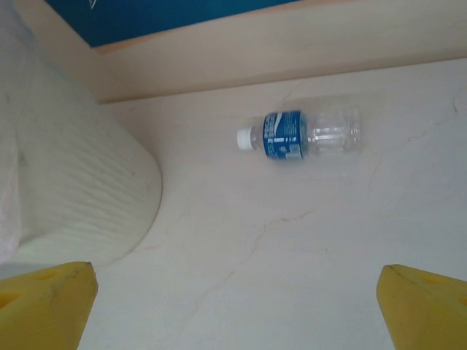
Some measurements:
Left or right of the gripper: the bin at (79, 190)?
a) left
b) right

a

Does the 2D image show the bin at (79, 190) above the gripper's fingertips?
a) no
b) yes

b

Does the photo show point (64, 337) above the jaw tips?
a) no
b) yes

a

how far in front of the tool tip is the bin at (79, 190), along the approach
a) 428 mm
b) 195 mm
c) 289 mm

b

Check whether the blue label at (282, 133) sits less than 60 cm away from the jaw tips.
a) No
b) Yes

b

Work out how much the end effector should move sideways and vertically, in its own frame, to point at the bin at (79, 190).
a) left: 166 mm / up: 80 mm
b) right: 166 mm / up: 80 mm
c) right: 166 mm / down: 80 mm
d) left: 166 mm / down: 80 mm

d

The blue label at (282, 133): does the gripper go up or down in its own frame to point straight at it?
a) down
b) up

a

